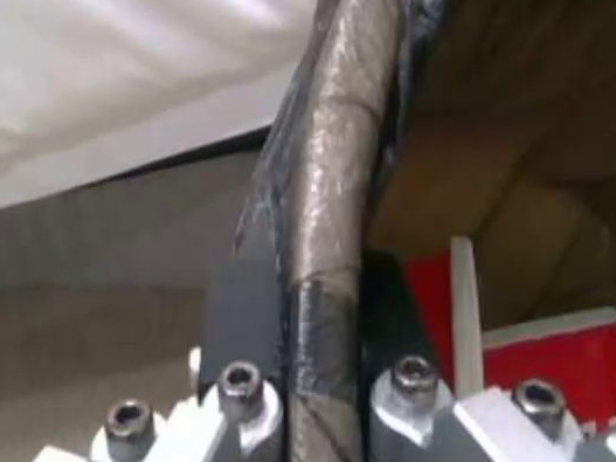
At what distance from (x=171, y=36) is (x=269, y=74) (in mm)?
64

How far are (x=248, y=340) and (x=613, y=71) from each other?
0.546 feet

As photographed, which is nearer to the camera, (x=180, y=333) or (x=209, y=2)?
(x=209, y=2)

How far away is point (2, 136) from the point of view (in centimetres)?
36.0

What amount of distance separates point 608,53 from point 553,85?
0.060 feet

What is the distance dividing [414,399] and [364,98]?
46 mm

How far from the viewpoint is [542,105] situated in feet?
0.726

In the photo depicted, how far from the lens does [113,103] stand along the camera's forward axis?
36.0 centimetres

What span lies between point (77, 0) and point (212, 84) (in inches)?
3.54

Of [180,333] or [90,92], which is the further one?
[180,333]

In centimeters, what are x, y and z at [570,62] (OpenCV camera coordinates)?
(9.1, -4.4, 20.7)

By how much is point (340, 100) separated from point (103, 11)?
0.858 feet

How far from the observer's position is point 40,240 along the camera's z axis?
0.681 m

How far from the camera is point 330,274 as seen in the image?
10.9cm

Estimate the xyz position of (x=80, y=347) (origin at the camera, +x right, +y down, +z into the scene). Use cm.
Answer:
(-28.5, 11.0, 68.4)

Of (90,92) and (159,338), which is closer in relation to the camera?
(90,92)

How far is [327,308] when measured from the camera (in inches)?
4.22

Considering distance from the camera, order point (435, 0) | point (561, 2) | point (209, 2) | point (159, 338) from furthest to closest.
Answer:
point (159, 338) → point (209, 2) → point (561, 2) → point (435, 0)

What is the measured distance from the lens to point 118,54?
0.343m

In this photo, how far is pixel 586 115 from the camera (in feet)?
0.739

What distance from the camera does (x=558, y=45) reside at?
0.660 ft

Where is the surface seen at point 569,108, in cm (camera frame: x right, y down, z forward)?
(9.7, -3.4, 22.3)

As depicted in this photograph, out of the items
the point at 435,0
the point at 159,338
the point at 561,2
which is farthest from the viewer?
the point at 159,338
